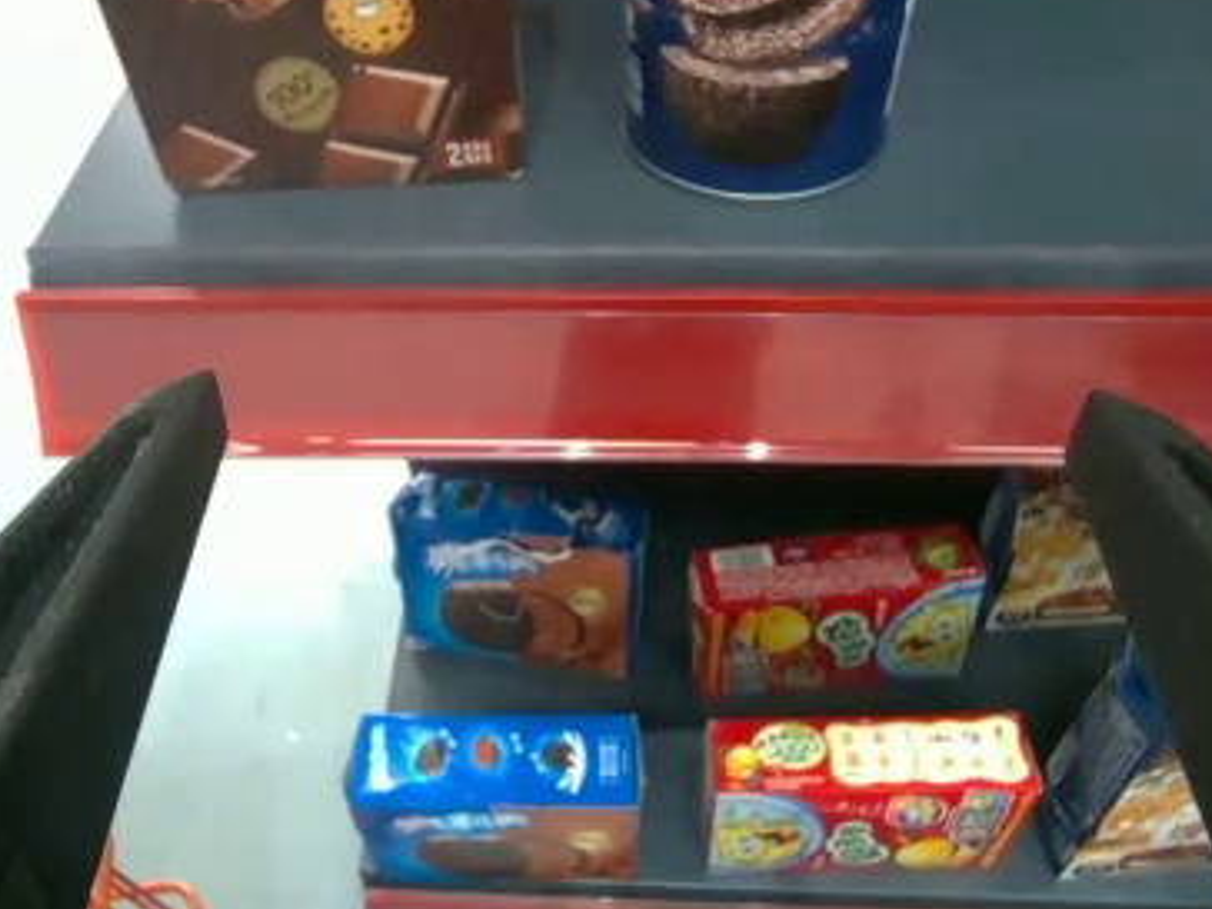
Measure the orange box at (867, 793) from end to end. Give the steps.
Physical span ≈ 14.1 cm
Endpoints: (711, 797), (1040, 789)
Span in the image = √((1040 − 711)² + (797 − 789)²) = 329 px
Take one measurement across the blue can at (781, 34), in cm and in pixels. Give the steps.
Physical span ≈ 5.6 cm
Endpoints: (630, 34), (904, 34)
Span in the image = 904 − 630 = 274 px
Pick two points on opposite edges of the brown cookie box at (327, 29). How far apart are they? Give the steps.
Physical span ≈ 8.5 cm
Endpoints: (111, 29), (514, 29)
Span in the image = 514 − 111 = 403 px
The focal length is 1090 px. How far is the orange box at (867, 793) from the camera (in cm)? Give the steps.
Distance = focal length × physical span ÷ span in the image = 1090 × 14.1 ÷ 329 = 46.7 cm
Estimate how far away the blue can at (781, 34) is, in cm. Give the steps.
Distance = focal length × physical span ÷ span in the image = 1090 × 5.6 ÷ 274 = 22.3 cm
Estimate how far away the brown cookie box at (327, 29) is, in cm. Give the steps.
Distance = focal length × physical span ÷ span in the image = 1090 × 8.5 ÷ 403 = 23.0 cm
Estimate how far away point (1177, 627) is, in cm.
10.5
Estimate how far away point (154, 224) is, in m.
0.247
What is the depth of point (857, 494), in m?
0.571
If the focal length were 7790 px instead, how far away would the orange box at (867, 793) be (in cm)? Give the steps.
Distance = focal length × physical span ÷ span in the image = 7790 × 14.1 ÷ 329 = 333.9 cm
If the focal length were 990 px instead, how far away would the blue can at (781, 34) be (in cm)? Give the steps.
Distance = focal length × physical span ÷ span in the image = 990 × 5.6 ÷ 274 = 20.2 cm
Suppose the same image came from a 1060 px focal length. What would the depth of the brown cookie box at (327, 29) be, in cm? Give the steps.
Distance = focal length × physical span ÷ span in the image = 1060 × 8.5 ÷ 403 = 22.4 cm
